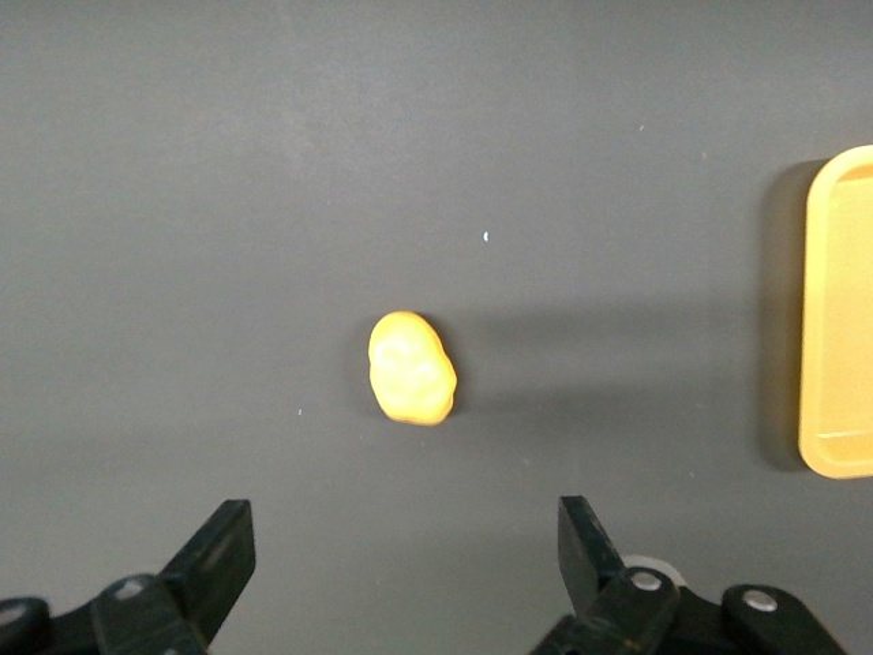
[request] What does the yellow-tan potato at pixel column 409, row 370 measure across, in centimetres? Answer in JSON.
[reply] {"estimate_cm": 6.7}
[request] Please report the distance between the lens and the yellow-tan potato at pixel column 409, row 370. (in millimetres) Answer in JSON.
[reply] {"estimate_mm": 405}
